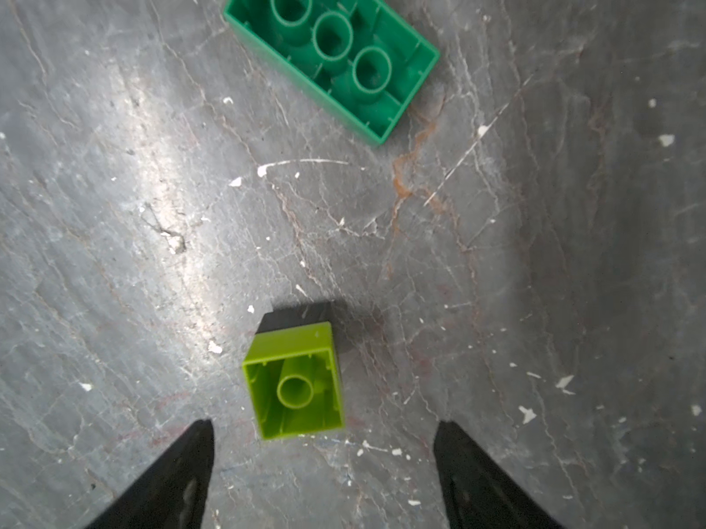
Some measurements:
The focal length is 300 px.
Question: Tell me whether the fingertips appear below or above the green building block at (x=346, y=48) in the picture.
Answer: below

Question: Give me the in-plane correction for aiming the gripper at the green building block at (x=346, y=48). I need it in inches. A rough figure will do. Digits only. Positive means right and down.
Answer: (0, -4)

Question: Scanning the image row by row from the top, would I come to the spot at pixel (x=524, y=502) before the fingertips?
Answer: no

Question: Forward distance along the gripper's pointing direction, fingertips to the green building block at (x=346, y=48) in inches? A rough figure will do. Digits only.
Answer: 2

